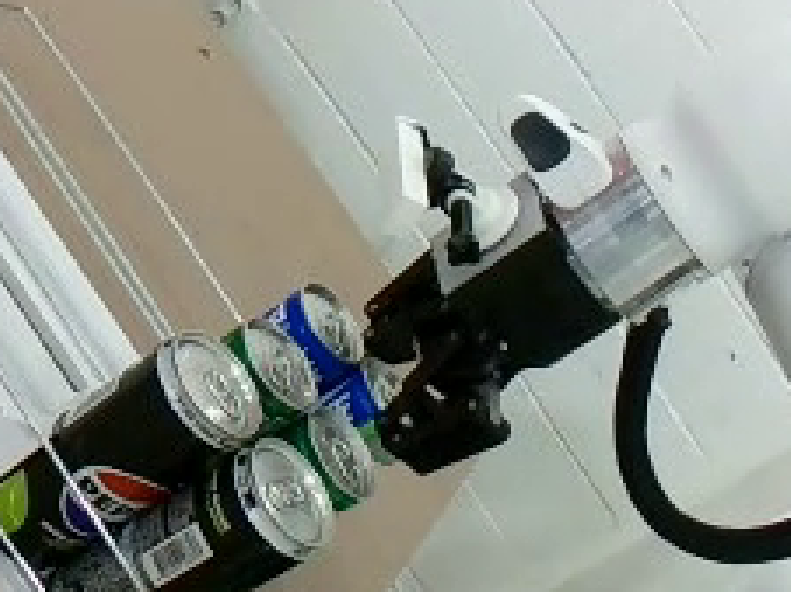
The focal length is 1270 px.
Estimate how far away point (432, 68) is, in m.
2.13
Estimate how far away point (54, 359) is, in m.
0.71
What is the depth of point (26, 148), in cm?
82.0
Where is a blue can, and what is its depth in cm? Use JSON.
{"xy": [316, 320], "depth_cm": 66.4}
